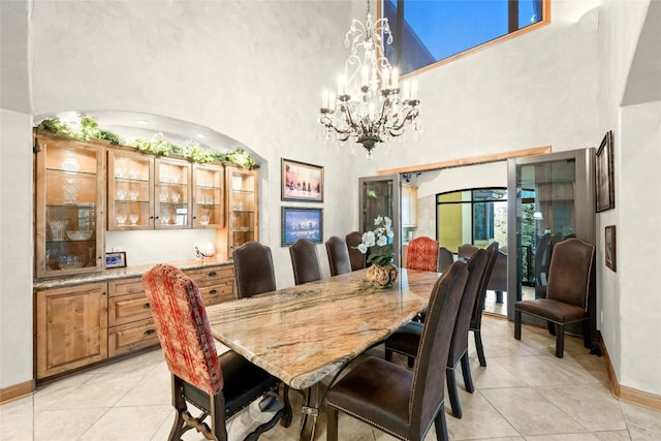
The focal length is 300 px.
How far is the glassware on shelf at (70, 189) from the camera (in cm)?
276.2
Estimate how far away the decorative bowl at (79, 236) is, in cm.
281.2
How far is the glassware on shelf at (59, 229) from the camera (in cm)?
270.5
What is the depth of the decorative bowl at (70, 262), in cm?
277.0
